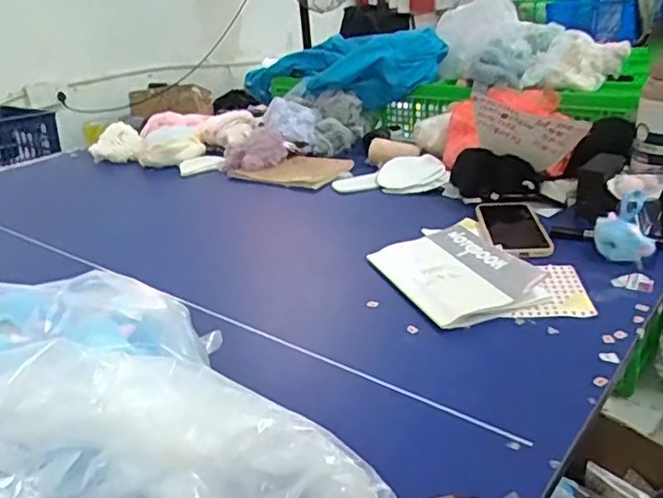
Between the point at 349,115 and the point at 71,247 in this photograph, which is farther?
the point at 349,115

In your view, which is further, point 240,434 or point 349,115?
point 349,115

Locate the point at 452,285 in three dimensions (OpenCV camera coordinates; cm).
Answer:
(13.9, 4.3, 69.1)

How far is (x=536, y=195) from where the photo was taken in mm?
906

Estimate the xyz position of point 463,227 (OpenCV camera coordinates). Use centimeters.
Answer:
(18.1, -2.9, 82.4)

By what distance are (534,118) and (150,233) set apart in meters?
0.647

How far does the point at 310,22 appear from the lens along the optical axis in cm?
216.5

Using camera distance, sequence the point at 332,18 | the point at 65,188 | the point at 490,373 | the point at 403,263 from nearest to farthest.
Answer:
the point at 490,373, the point at 403,263, the point at 65,188, the point at 332,18

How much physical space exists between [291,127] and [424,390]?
756 millimetres

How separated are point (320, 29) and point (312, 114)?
1043mm

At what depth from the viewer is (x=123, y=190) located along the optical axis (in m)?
1.146

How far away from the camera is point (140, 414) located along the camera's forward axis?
0.353 meters

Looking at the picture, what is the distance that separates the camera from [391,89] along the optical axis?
1303 millimetres

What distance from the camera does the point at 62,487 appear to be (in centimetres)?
37.6

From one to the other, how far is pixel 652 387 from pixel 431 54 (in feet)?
2.726

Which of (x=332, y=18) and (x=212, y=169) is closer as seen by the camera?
(x=212, y=169)

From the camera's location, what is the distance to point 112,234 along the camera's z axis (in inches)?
40.86

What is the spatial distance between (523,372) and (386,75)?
34.46 inches

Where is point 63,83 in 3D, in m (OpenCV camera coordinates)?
(-1.025, -0.632, 2.305)

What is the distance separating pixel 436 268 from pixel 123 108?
6.614ft

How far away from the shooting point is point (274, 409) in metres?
0.376

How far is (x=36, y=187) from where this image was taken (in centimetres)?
118.8

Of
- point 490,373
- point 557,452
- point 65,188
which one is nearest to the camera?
point 557,452
